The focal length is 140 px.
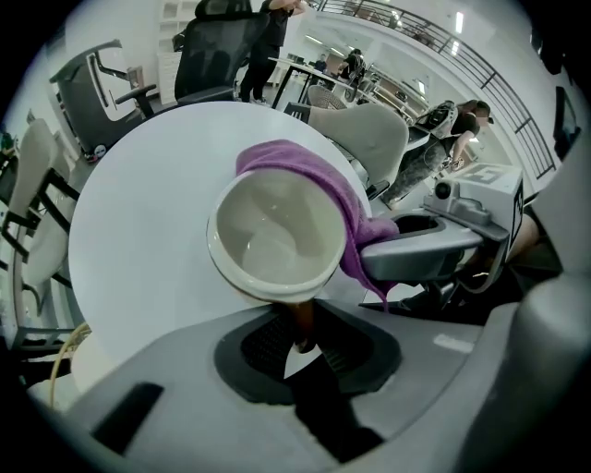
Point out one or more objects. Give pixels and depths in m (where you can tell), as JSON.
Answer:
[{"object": "mug", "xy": [274, 243]}, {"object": "round white table", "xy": [138, 231]}, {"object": "purple cloth", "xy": [323, 184], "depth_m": 0.099}]

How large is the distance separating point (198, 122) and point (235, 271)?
12.12 inches

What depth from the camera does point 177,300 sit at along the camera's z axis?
0.343 ft

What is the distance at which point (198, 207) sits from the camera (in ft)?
0.473

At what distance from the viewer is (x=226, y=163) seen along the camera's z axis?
178 mm

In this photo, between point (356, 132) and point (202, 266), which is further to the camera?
point (356, 132)

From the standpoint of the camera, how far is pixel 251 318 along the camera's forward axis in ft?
0.223

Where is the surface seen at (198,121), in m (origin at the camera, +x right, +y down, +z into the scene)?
(-0.199, -0.221, 0.191)

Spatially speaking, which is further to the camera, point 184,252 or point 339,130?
point 339,130

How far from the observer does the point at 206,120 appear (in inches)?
7.78

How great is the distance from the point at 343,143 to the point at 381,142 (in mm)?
169

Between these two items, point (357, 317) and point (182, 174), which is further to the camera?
point (182, 174)

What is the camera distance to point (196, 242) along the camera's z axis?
13.1 cm

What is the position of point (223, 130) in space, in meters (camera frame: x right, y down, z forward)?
(-0.140, -0.189, 0.200)

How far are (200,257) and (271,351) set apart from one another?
4.51 inches

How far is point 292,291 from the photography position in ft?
0.269

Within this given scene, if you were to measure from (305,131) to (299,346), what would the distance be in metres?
0.365

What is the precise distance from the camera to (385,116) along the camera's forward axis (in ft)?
1.399
